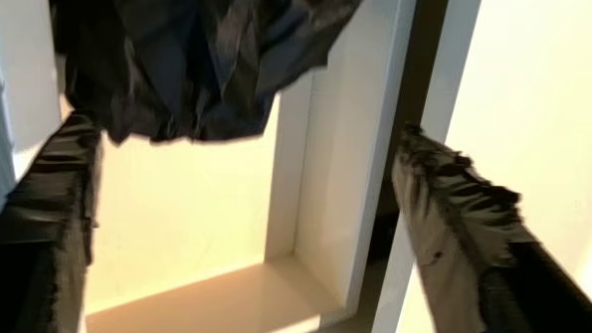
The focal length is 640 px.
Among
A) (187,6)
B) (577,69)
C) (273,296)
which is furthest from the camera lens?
(273,296)

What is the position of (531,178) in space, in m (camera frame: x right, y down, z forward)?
(0.129, 0.007, 0.381)

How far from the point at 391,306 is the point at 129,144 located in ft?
0.588

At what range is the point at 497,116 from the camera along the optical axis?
1.089 ft

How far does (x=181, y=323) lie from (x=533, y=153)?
235mm

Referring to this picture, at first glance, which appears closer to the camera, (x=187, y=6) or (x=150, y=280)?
(x=187, y=6)

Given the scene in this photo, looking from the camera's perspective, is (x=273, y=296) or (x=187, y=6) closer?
(x=187, y=6)

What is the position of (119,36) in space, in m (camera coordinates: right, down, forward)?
(-0.075, -0.056, 0.265)

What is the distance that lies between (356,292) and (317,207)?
64mm

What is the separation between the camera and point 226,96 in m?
0.286

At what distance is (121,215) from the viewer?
390mm

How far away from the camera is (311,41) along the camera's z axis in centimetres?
30.3

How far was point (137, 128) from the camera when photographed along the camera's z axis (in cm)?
29.2

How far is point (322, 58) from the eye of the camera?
0.322 metres

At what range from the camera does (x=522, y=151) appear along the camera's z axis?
1.184 feet

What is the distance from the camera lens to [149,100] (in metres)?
0.284

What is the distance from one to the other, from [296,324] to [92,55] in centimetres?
24.3

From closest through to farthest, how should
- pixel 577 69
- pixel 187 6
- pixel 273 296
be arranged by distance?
1. pixel 187 6
2. pixel 577 69
3. pixel 273 296

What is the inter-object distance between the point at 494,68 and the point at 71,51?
19.3 centimetres

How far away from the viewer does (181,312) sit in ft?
1.392

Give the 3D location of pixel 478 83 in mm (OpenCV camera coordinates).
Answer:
(81, -38, 309)

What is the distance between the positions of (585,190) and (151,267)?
27.8 centimetres
